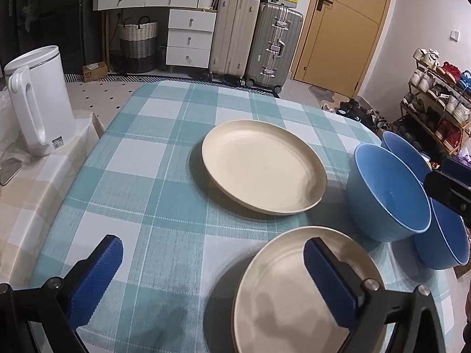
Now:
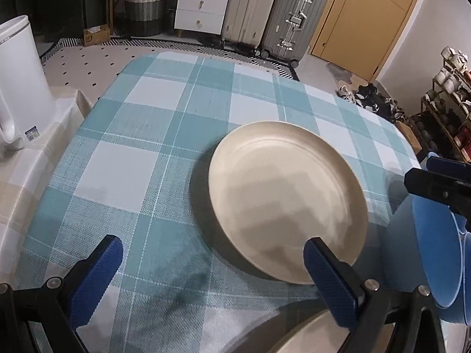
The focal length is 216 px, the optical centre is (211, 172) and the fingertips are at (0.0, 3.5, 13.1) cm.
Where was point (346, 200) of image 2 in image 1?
[309, 171]
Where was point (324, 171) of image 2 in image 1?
[289, 152]
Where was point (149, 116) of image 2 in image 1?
[157, 122]
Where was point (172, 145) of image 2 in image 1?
[175, 139]
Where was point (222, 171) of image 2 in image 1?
[211, 151]
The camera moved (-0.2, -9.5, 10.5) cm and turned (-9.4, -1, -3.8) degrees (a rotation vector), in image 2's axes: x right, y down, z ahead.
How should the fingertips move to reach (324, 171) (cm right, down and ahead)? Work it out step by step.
In image 1: (289, 152)
Lens distortion: noticeable, but triangulation still works here
Without the rotation = (289, 152) rotated by (9.4, 1, 3.8) degrees = (298, 121)
Shift in y = 121 − 171 = -50 px
Pixels from centre = 121 − 172 = -51 px
Depth = (focal length × move down − pixels from centre × move ahead) / shift = (216 × (-9.5) − (-51) × 10.5) / (-50) = (-2052 − (-535.5)) / (-50) = -1516.5 / (-50) = 30.3 cm
Right of the camera ≈ 17.5 cm
Down from the camera ≈ -0.2 cm
From the fingertips = (right, down, depth) − fingertips = (17.5, -0.2, 30.3) − (0.0, 3.5, 13.1) = (17.5, -3.7, 17.2) cm
Would closing now pinch that exact spot? no
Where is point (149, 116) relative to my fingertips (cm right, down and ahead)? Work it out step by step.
In image 1: (157, 122)
Lens distortion: small
Without the rotation = (157, 122) rotated by (9.4, 1, 3.8) degrees = (163, 80)
Shift in y = 80 − 116 = -36 px
Pixels from centre = 80 − 172 = -92 px
Depth = (focal length × move down − pixels from centre × move ahead) / shift = (216 × (-9.5) − (-92) × 10.5) / (-36) = (-2052 − (-966)) / (-36) = -1086 / (-36) = 30.2 cm
Right of the camera ≈ -9.2 cm
Down from the camera ≈ -8.4 cm
From the fingertips = (right, down, depth) − fingertips = (-9.2, -8.4, 30.2) − (0.0, 3.5, 13.1) = (-9.2, -11.9, 17.1) cm
Would closing now pinch that exact spot? no
